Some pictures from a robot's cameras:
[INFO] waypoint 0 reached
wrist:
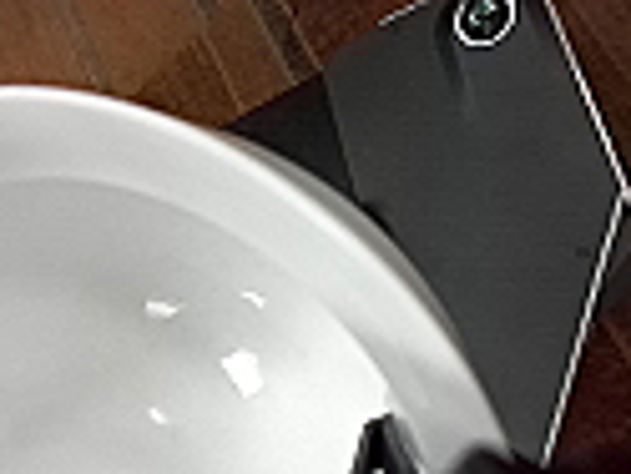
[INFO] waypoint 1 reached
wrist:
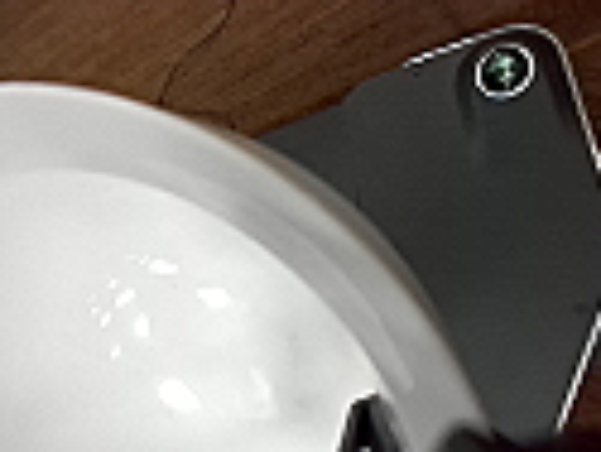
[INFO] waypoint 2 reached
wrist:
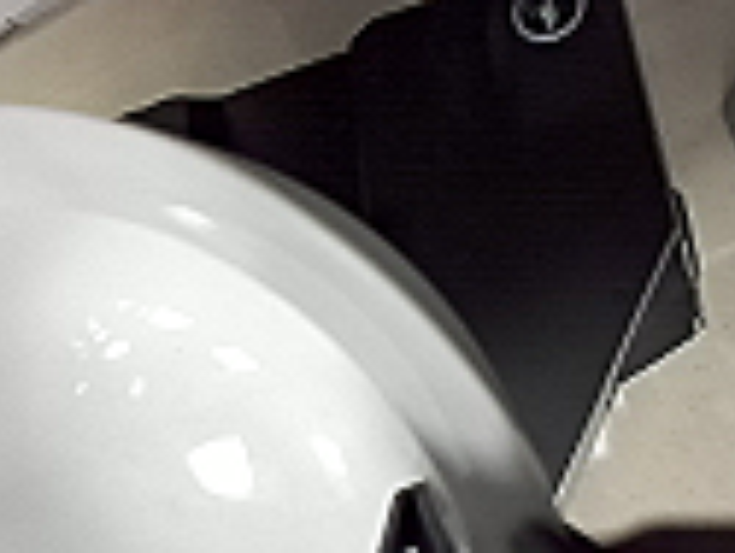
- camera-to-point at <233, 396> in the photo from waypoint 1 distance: 17.2 centimeters
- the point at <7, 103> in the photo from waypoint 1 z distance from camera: 12.8 centimeters
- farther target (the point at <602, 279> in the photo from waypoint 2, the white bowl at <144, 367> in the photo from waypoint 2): the point at <602, 279> in the photo from waypoint 2
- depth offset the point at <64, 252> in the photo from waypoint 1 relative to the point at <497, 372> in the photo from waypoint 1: -19.0 centimeters
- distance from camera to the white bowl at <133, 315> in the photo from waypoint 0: 17.0 centimeters
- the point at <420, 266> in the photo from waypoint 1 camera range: 41.9 centimeters
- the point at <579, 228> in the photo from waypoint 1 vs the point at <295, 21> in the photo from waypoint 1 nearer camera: the point at <579, 228> in the photo from waypoint 1
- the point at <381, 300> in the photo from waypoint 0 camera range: 11.0 centimeters
